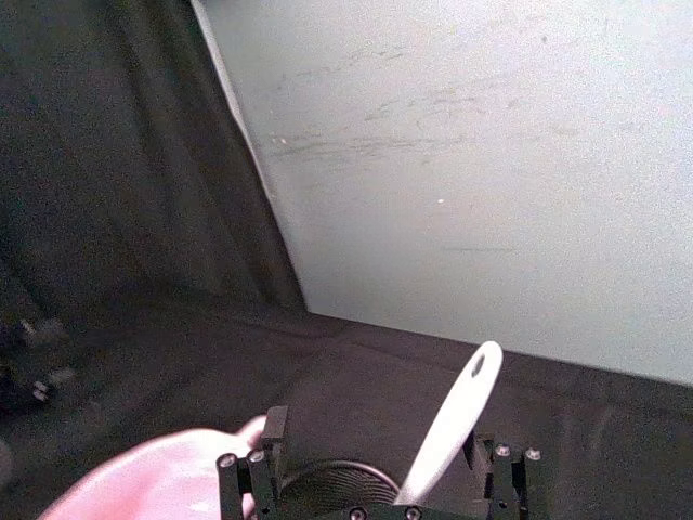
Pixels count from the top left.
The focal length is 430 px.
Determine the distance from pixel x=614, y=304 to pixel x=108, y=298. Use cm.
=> 86.6 cm
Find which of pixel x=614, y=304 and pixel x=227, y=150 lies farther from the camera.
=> Pixel x=227, y=150
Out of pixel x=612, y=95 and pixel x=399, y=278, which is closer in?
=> Pixel x=612, y=95
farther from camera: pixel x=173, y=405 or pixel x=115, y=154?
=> Pixel x=115, y=154
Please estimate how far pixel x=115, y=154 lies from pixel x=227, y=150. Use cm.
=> 20.6 cm
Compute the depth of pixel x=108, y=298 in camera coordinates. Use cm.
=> 80.1 cm
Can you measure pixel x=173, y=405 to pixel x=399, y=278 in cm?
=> 49.6 cm
